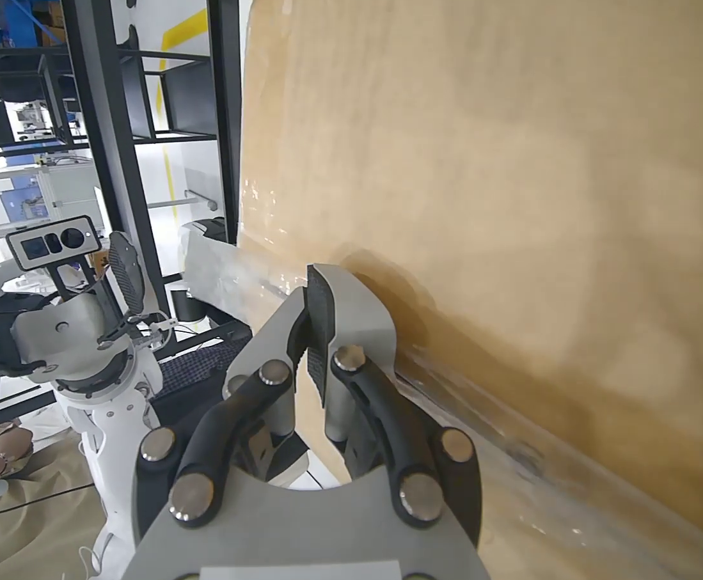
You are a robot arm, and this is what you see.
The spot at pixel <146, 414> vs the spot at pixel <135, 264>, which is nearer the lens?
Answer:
Comparing how far the spot at pixel <146, 414> and the spot at pixel <135, 264> are from the camera, the nearer is the spot at pixel <135, 264>.
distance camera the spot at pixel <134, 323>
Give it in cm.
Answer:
The camera's distance to the spot at pixel <134, 323> comes out to 21.5 cm.
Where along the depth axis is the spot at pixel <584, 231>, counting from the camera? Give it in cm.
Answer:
In camera coordinates, the spot at pixel <584, 231> has a depth of 6.8 cm.
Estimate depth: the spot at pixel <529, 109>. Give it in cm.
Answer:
Measured from the camera, the spot at pixel <529, 109> is 6.7 cm away.
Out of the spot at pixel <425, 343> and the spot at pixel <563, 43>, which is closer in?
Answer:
In this photo, of the spot at pixel <425, 343> and the spot at pixel <563, 43>, the one closer to the camera is the spot at pixel <563, 43>.
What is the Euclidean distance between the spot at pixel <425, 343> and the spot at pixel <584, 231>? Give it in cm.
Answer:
The spot at pixel <425, 343> and the spot at pixel <584, 231> are 5.7 cm apart.
